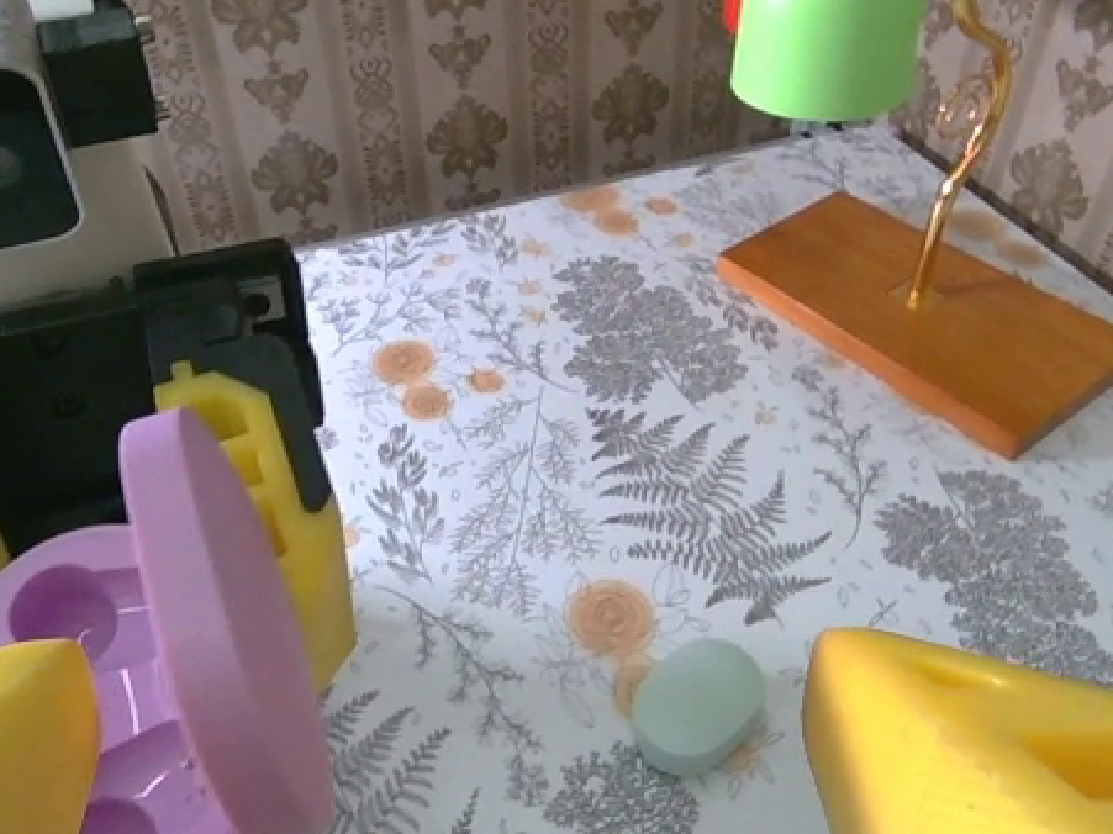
**On the image's horizontal axis, does the pale green oval case at column 702, row 704 fall left or right of the case lid?
[a] left
[b] right**
[b]

**Does the pale green oval case at column 702, row 704 have a width larger than 15 cm?
[a] Yes
[b] No**
[b]

**From the camera's point of view, does the pale green oval case at column 702, row 704 need to move closer or farther to get to the case lid?
[a] farther
[b] closer**
[b]

